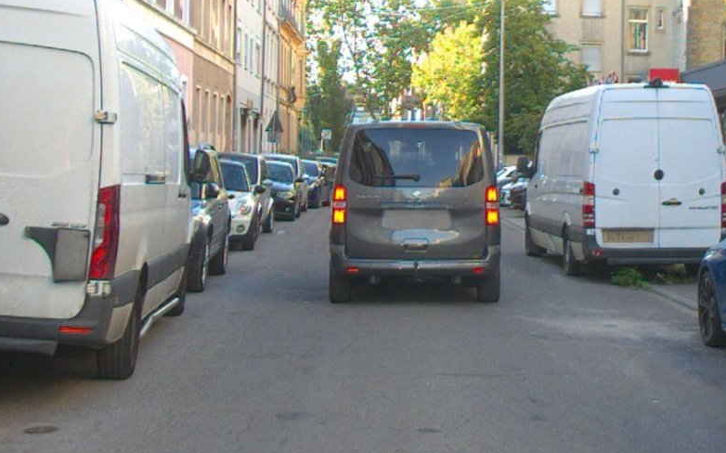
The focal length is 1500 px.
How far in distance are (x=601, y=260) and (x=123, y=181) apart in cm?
1219

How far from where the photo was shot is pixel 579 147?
20.4m

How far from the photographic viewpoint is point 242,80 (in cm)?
6127

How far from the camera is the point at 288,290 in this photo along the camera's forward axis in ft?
58.4

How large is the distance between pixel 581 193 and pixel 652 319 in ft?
18.1

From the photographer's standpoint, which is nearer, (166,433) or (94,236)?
(166,433)

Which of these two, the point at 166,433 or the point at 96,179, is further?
the point at 96,179

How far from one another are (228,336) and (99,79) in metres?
4.13

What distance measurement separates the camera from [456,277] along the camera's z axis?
15.4m

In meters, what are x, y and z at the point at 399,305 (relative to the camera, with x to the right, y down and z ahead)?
(0.38, 0.78, 15.50)

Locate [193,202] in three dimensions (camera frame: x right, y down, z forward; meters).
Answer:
(-1.68, -0.22, 15.00)

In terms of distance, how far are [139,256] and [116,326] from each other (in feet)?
3.44

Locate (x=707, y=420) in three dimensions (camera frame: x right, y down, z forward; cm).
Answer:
(211, 113, 913)

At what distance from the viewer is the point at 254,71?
65794 mm

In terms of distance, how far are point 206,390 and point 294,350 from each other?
192cm

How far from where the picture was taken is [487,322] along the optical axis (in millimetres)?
14089

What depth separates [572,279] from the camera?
19.6m

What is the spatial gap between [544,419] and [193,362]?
3.48 meters

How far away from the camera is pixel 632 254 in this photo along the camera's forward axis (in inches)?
761

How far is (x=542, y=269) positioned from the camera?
21359 mm
